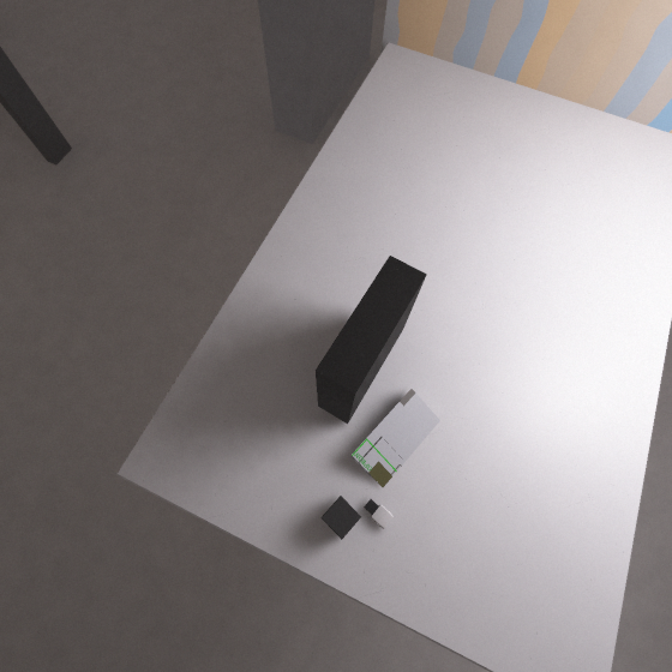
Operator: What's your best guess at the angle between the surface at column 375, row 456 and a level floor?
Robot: roughly 22°
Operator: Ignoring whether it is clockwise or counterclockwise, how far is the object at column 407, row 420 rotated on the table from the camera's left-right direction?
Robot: roughly 47°
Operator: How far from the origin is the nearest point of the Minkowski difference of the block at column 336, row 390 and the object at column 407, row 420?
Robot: roughly 3 centimeters
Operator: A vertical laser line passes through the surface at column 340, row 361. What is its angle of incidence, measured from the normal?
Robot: roughly 0°
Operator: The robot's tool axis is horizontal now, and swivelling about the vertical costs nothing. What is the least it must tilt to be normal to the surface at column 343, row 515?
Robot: roughly 90°
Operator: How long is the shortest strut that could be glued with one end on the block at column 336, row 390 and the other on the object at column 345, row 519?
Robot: roughly 8 centimeters
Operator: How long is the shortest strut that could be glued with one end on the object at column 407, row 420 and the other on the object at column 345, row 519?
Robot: roughly 4 centimeters
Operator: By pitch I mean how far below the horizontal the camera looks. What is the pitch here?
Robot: roughly 68°
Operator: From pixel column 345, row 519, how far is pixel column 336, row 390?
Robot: roughly 14 centimeters
